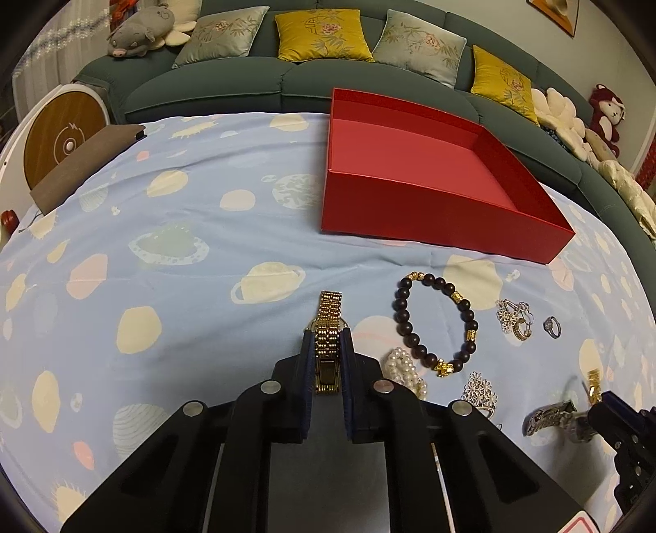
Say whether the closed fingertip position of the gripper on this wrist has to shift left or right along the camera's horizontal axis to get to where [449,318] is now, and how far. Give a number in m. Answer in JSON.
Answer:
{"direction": "right", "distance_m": 0.076}

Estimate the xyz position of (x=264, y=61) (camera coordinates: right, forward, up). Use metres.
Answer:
(-0.251, 0.700, 0.828)

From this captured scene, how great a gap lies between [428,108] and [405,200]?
252mm

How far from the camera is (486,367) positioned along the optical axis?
0.422 ft

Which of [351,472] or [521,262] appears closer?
[351,472]

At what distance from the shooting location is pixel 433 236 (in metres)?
0.17

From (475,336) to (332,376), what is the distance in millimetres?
97

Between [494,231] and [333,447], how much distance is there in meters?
0.18

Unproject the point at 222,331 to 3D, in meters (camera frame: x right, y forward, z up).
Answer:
(-0.058, 0.126, -0.030)

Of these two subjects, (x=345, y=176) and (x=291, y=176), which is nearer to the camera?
(x=345, y=176)

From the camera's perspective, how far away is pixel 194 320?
127mm

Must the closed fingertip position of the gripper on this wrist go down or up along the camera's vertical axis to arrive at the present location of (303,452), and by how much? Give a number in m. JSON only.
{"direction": "down", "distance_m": 0.047}

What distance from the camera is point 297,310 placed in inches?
5.50

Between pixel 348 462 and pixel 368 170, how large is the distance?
0.24 m

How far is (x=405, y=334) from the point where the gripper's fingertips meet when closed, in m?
0.04

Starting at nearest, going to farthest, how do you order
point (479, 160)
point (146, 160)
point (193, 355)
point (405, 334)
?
point (193, 355) < point (405, 334) < point (146, 160) < point (479, 160)

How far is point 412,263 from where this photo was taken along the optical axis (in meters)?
0.17

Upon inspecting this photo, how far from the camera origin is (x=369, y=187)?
0.465 ft

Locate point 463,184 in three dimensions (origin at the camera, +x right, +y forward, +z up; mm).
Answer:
(155, 251, 105)

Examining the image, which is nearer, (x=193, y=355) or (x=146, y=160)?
(x=193, y=355)

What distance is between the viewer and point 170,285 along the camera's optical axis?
137 mm

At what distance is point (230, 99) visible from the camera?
25.85 inches

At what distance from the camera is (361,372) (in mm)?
85

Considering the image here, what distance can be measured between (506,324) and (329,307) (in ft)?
0.42

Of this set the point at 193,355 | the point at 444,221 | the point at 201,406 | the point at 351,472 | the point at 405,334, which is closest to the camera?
the point at 201,406

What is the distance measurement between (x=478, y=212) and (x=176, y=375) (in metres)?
0.21

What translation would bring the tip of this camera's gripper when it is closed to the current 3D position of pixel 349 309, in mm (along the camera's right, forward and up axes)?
(11, 14, 15)
